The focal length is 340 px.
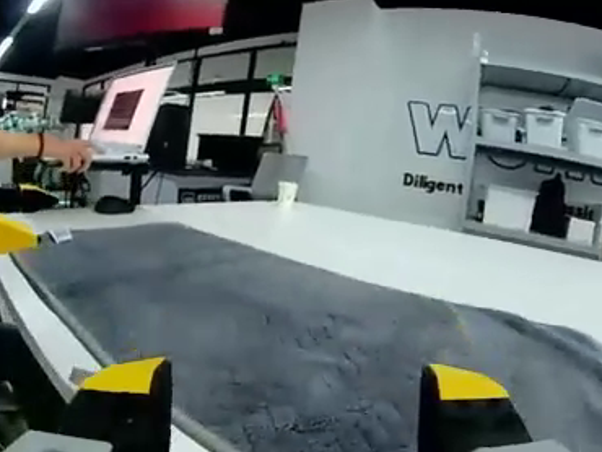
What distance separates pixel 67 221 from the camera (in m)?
0.547

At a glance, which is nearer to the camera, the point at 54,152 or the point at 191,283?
the point at 191,283

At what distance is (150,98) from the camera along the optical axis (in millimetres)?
754

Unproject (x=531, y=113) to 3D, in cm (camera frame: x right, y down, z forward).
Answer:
(149.5, -70.2, 177.5)

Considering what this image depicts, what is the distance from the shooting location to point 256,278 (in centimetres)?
41.0

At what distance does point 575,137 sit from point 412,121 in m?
1.406

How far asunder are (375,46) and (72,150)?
2.788 metres

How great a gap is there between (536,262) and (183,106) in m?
2.955

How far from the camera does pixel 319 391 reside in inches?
8.13

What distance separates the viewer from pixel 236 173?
115.86 inches

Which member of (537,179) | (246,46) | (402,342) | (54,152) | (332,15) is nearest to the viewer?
(402,342)

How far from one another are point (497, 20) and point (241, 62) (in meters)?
3.104

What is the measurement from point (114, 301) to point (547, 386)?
38.5cm

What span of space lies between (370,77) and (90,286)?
2900mm

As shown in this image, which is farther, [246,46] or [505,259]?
[246,46]

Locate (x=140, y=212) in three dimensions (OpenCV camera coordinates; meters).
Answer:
(-0.370, -0.030, 0.738)

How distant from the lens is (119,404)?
0.071 metres

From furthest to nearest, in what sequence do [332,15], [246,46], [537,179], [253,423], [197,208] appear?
[246,46]
[332,15]
[537,179]
[197,208]
[253,423]

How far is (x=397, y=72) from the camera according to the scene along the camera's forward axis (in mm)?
2747

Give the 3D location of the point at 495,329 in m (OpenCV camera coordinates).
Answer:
(0.213, 0.114, 0.323)

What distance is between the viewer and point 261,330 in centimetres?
28.3

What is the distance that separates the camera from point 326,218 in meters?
1.036

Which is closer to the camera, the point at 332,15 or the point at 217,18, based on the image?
the point at 217,18
